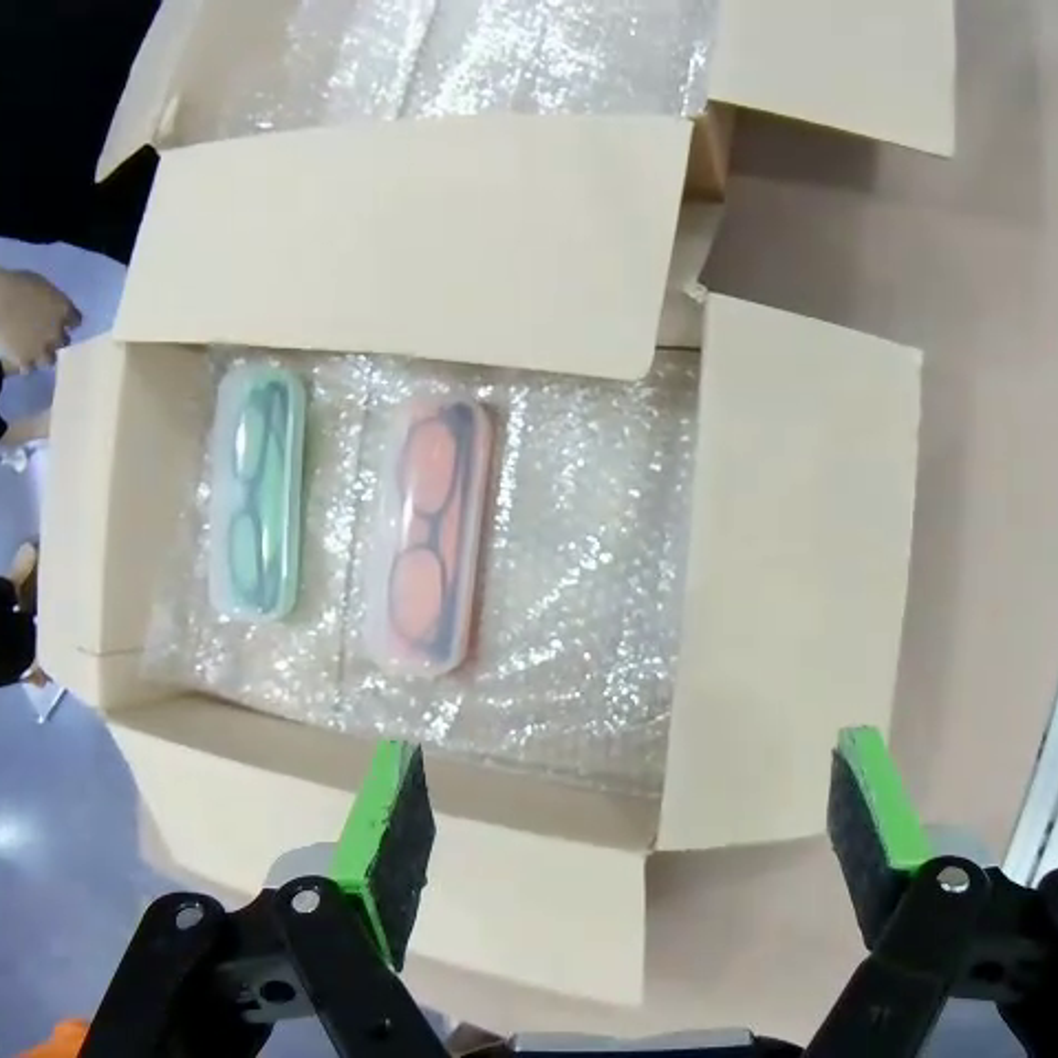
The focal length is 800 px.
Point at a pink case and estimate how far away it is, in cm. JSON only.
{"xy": [435, 472], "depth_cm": 47.4}
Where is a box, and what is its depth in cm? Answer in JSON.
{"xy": [366, 236], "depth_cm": 38.7}
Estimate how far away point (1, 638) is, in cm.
139.4
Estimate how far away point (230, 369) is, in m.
0.477
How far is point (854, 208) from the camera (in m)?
0.419
